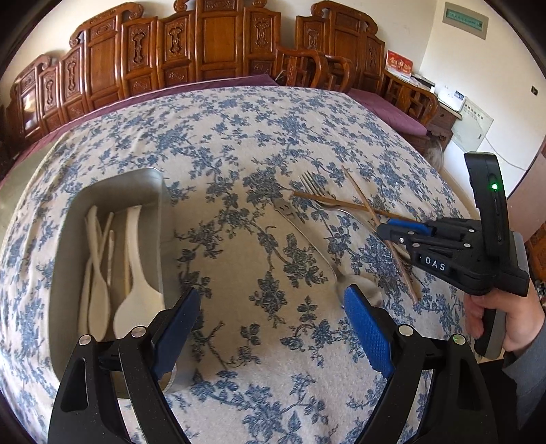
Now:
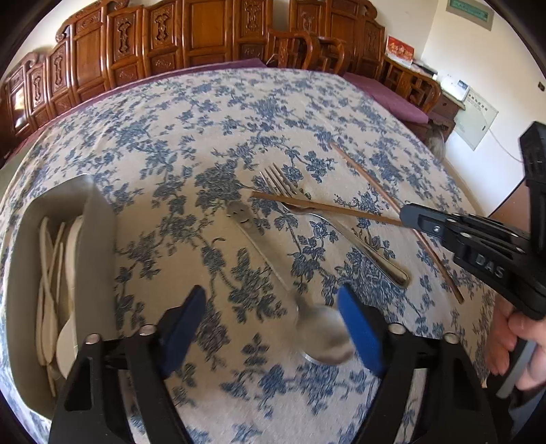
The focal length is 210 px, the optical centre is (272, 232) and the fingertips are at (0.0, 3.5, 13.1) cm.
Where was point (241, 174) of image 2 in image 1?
[280, 178]
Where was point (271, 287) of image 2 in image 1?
[314, 261]
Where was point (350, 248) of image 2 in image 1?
[368, 235]
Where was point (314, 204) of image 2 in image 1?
[339, 202]
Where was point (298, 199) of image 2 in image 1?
[327, 198]
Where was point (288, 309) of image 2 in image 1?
[328, 277]
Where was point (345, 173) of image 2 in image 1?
[359, 180]
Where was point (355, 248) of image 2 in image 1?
[371, 235]
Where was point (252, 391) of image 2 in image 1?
[307, 343]
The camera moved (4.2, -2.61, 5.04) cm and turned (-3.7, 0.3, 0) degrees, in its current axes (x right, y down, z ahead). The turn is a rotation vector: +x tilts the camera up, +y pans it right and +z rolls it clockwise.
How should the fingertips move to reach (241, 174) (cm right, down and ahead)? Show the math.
Match in image 1: (280, 178)
Lens distortion: small
Without the rotation = (280, 178) rotated by (3.7, -0.3, 0) degrees = (279, 163)
Shift in x = 279 - 241 = 38 px
Pixels from centre = 279 - 272 = 7 px
Depth = (focal length * move right - pixels from centre * move ahead) / shift = (210 * 4.2 - 7 * 5.04) / 38 = (882 - 35.28) / 38 = 846.72 / 38 = 22.3 cm
Right of the camera ~ -3.4 cm
Down from the camera ~ -6.4 cm
From the fingertips = (right, down, depth) - fingertips = (-3.4, -6.4, 22.3) - (0.0, 3.5, 13.1) = (-3.4, -9.9, 9.2) cm
If I closed now, would that point be between the fingertips? no
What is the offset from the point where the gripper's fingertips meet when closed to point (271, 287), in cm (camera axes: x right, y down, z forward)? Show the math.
Match in image 1: (314, 261)
Lens distortion: small
Without the rotation = (314, 261) rotated by (3.7, -0.3, 0) degrees = (313, 247)
Shift in x = 313 - 271 = 42 px
Pixels from centre = 313 - 272 = 41 px
Depth = (focal length * move right - pixels from centre * move ahead) / shift = (210 * 4.2 - 41 * 5.04) / 42 = (882 - 206.64) / 42 = 675.36 / 42 = 16.1 cm
Right of the camera = (x - centre x) * depth / focal length = (271 - 272) * 16.1 / 210 = -0.1 cm
Down from the camera = (y - centre y) * depth / focal length = (287 - 232) * 16.1 / 210 = 4.2 cm
From the fingertips = (right, down, depth) - fingertips = (-0.1, 4.2, 16.1) - (0.0, 3.5, 13.1) = (-0.1, 0.7, 3.0) cm
If I closed now, would that point be between the fingertips? no
